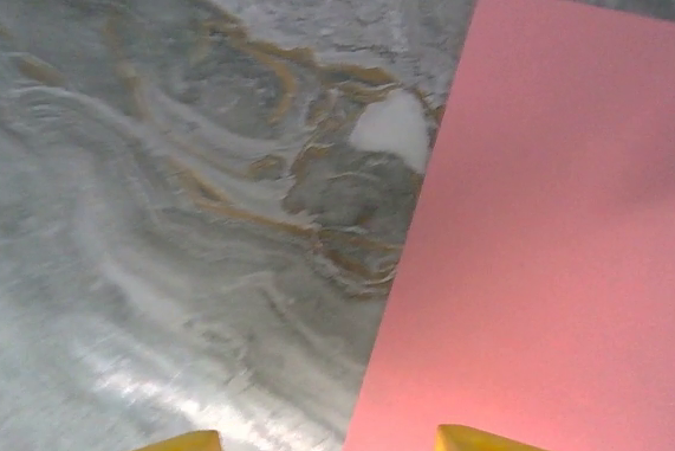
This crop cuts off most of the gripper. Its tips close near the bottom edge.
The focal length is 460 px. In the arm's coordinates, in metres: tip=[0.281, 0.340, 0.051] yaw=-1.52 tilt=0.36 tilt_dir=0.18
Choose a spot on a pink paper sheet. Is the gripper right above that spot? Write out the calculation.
Pink paper sheet: at (542, 321)
Where the gripper would land: (334, 393)
Gap right in the picture ≈ 0.056 m
Gap up in the picture ≈ 0.019 m
Picture right, in the arm's axes = (cos(yaw), sin(yaw)) = (cos(-1.52), sin(-1.52)) = (0.051, -0.999)
Picture up, in the arm's axes = (-sin(yaw), cos(yaw)) = (0.999, 0.051)
Move = gap right × picture right + gap up × picture up = 0.056 × (0.051, -0.999) + 0.019 × (0.999, 0.051) = (0.022, -0.055) m
Target = tip + move = (0.281, 0.340) + (0.022, -0.055) = (0.303, 0.285) m
Length of the move = √(0.022² + (-0.055)²) = 0.059 m
Lined up (within 0.02 m)? 0.059 ≥ 0.02, so no
